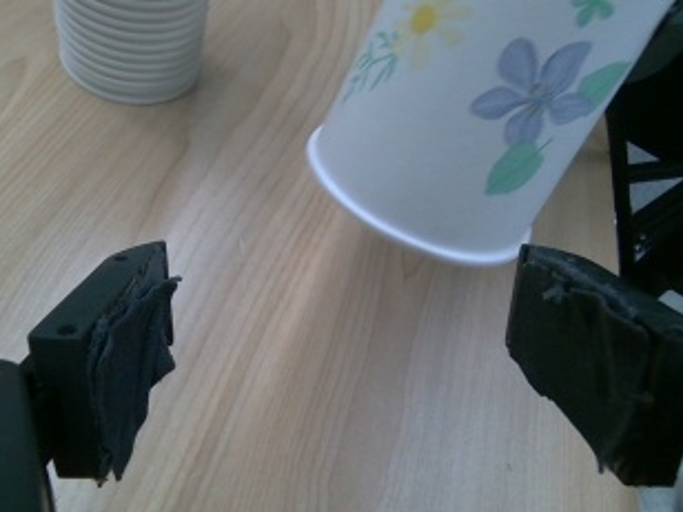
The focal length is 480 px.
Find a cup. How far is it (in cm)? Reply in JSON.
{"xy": [131, 41], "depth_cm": 22.0}
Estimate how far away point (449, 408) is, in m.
0.207
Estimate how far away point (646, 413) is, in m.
0.064
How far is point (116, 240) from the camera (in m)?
0.205
